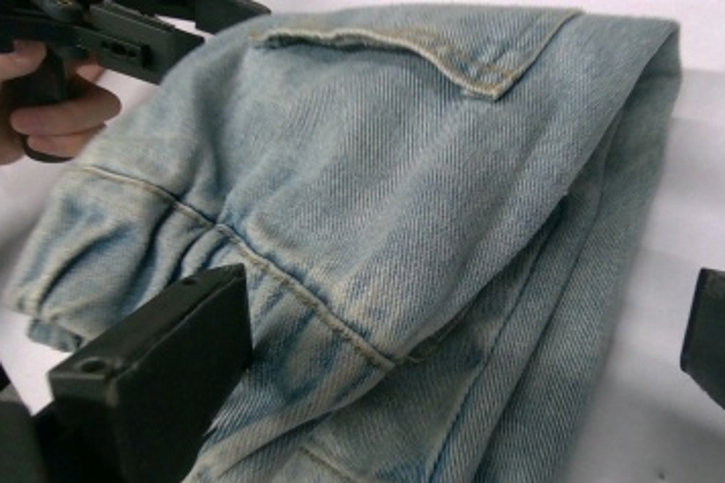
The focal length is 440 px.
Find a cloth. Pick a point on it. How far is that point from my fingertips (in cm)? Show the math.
Where the fingertips would meet: at (455, 270), depth: about 11.2 cm
Cloth: at (398, 204), depth: about 10.4 cm
Ahead = object depth - fingertip depth = 10.4 - 11.2 = -0.8 cm
Right of the fingertips: about -1.4 cm
Down from the fingertips: about -1.6 cm
Total distance = sqrt(ahead^2 + right^2 + down^2) = sqrt((-0.8)^2 + (-1.4)^2 + (-1.6)^2) = 2.3 cm
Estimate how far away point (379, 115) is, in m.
0.117
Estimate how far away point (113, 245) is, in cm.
12.5
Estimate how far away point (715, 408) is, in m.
0.104
